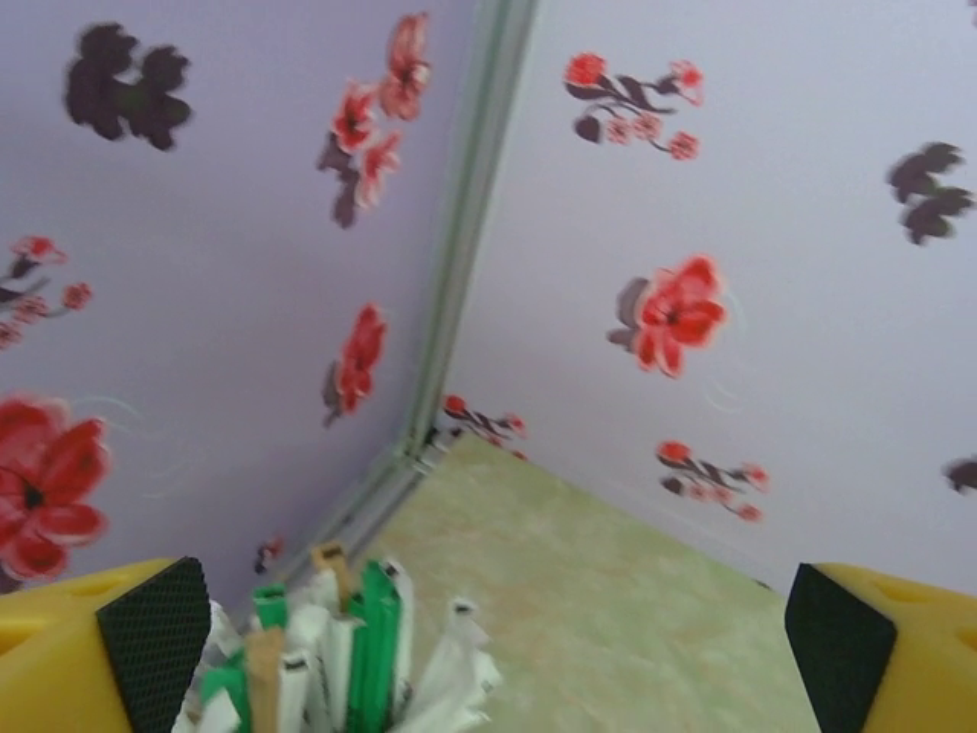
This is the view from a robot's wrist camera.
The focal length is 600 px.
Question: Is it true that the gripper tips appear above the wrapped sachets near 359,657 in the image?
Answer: yes

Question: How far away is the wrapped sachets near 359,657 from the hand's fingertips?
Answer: ~24.0 centimetres

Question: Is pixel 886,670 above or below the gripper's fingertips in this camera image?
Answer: below

